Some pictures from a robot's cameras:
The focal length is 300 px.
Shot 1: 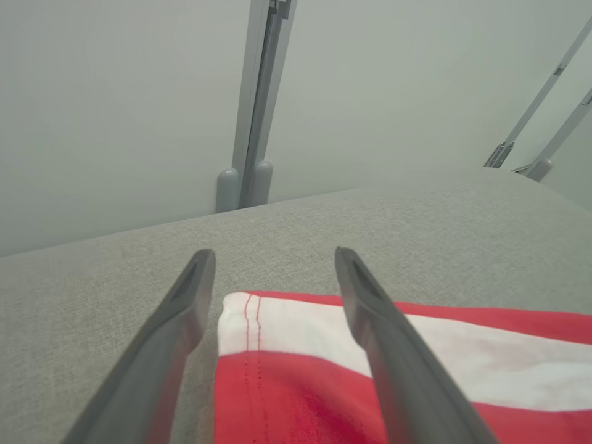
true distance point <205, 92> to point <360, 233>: 31.9 cm
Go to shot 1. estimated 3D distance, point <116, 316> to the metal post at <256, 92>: 42.0 cm
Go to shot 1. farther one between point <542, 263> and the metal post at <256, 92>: the metal post at <256, 92>
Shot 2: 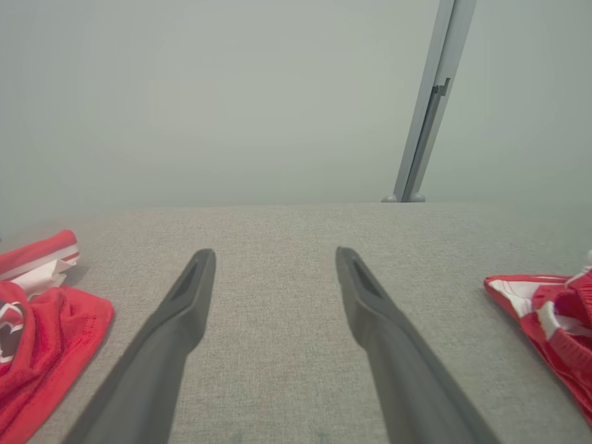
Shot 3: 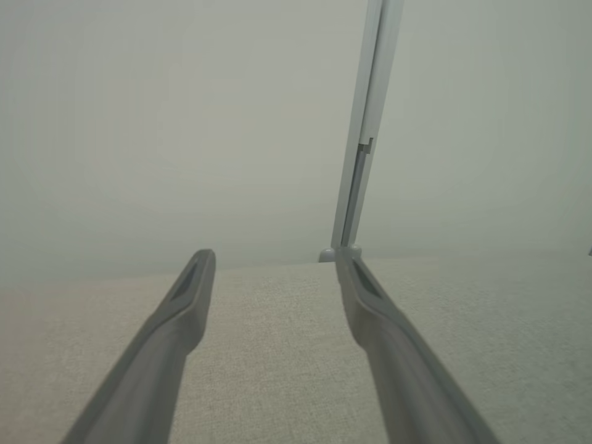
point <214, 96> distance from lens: 53.9 cm
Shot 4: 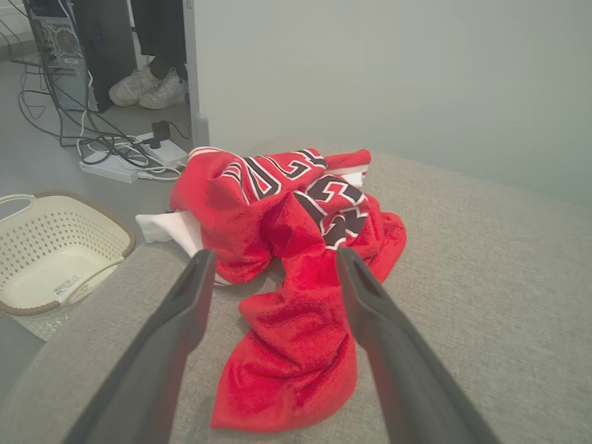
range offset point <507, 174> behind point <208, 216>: 46.9 cm
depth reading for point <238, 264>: 20.3 cm
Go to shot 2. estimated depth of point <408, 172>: 74.6 cm
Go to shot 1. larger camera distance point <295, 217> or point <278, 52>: point <278, 52>
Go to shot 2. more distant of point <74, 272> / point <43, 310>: point <74, 272>
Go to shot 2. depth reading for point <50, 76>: 51.7 cm
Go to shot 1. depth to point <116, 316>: 15.1 cm
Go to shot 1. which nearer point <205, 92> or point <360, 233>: point <360, 233>
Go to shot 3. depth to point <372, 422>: 20.4 cm
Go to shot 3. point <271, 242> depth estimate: 69.0 cm
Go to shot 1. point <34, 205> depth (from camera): 38.3 cm
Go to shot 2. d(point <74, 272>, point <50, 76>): 45.1 cm
